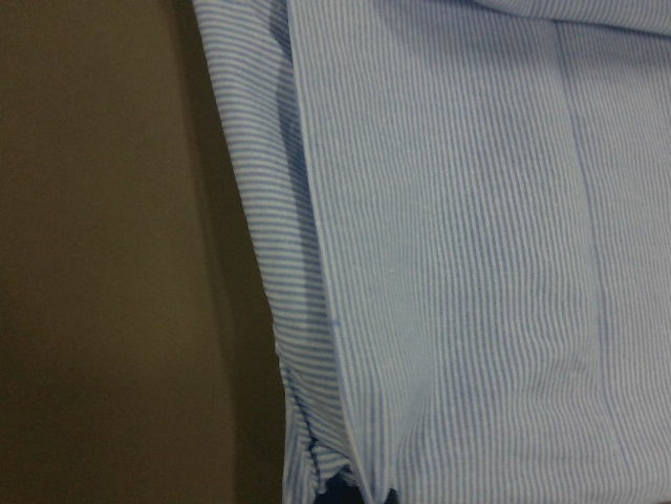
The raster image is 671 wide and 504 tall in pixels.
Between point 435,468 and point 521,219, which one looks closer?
point 435,468

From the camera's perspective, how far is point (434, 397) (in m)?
0.17

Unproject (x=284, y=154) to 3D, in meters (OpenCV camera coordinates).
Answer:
(-0.017, -0.034, 0.165)

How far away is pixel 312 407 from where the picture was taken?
0.501 feet

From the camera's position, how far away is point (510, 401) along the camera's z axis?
0.18 m

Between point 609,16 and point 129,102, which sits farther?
point 609,16

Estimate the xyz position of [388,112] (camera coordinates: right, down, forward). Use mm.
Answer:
(20, -54, 185)

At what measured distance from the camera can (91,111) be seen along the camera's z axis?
157mm

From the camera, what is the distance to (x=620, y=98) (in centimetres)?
22.8

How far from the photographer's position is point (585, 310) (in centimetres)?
19.7

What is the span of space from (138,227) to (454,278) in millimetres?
114

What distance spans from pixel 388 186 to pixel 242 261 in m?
0.06

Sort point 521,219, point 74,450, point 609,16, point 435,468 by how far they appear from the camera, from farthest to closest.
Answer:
1. point 609,16
2. point 521,219
3. point 435,468
4. point 74,450

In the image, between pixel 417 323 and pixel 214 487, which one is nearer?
pixel 214 487

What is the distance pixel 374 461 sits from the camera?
0.15 metres

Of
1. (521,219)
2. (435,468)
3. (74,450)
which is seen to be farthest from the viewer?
(521,219)

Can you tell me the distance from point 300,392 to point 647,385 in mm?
151

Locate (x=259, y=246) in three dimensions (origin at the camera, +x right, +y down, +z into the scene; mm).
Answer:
(-24, -3, 155)

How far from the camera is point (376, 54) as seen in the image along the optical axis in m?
0.19

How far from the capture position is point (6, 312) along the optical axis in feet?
0.47

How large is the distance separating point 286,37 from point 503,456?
0.552ft

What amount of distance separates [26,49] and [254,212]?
0.09 metres

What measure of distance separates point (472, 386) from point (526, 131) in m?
0.11
